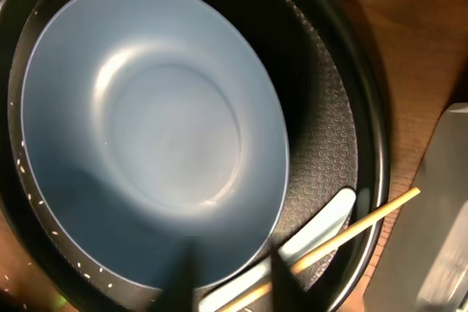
[request] distance gripper fingertips→the chopstick? Measure in m.
[reply] Roughly 0.107 meters
